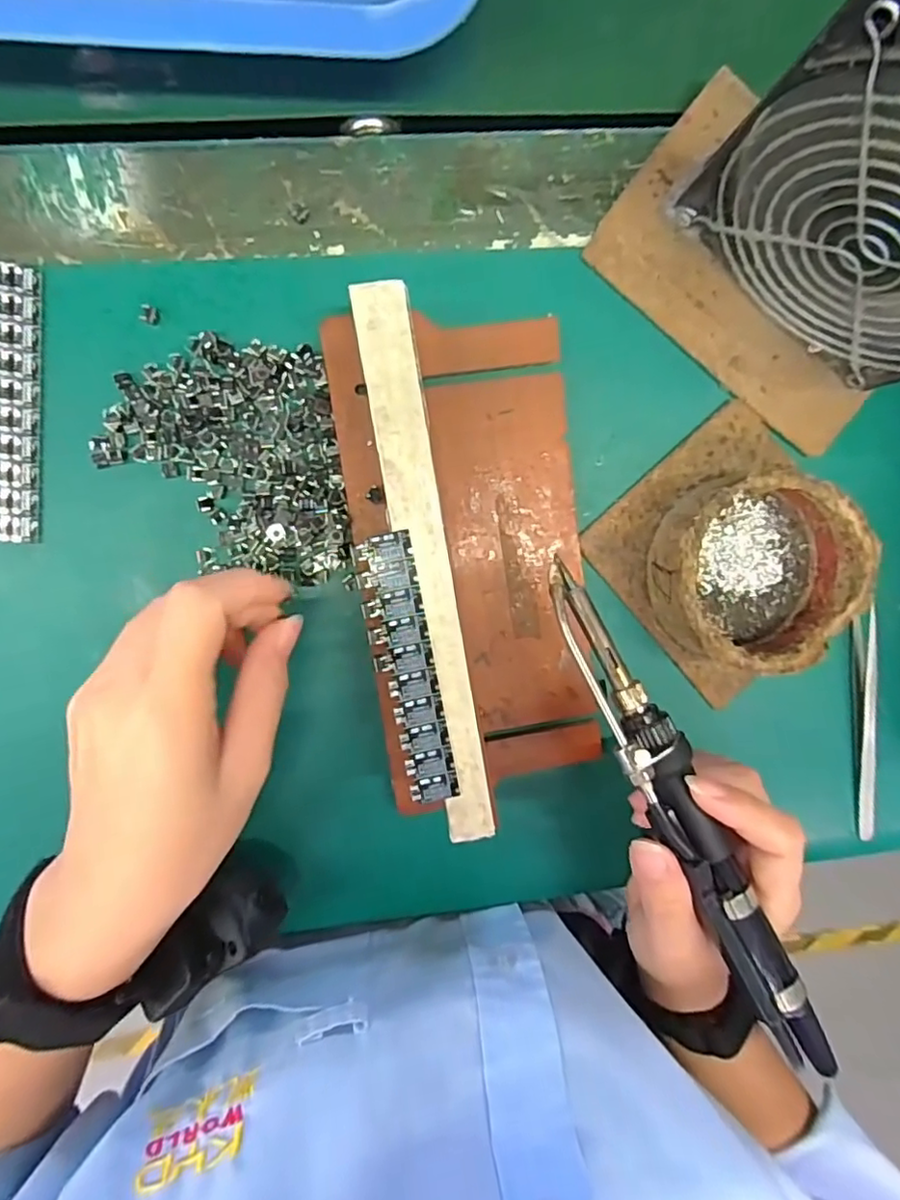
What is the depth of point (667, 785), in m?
0.215
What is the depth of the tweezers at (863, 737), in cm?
30.2
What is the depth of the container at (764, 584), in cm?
26.7
